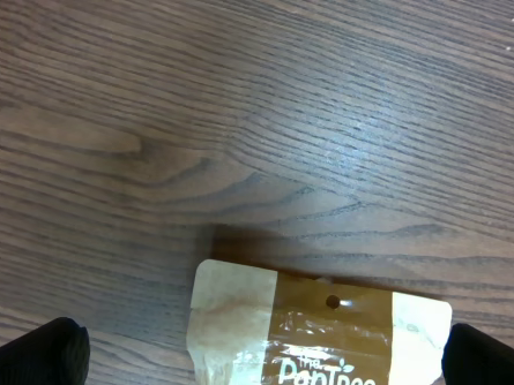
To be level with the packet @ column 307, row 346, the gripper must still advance 7.3 cm.
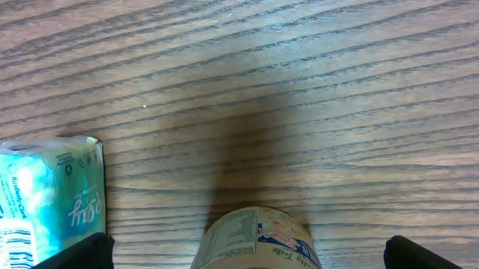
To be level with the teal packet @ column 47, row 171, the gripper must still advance 2.0 cm.
